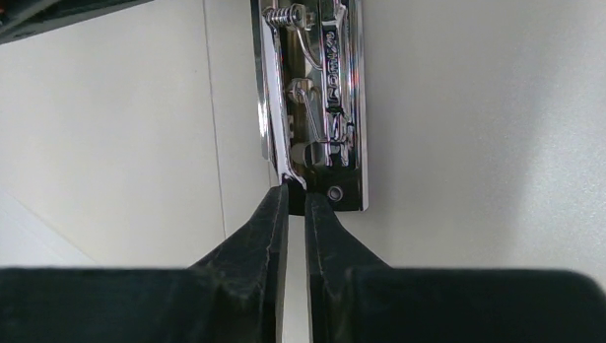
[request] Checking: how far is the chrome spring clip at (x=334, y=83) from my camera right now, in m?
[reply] 0.137 m.
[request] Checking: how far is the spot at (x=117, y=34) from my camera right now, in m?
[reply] 0.162 m.
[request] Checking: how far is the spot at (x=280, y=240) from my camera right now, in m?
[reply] 0.099 m.
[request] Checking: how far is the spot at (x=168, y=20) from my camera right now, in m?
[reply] 0.154 m.
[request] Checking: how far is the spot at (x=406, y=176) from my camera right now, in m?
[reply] 0.141 m.
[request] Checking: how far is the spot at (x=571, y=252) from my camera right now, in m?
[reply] 0.130 m.
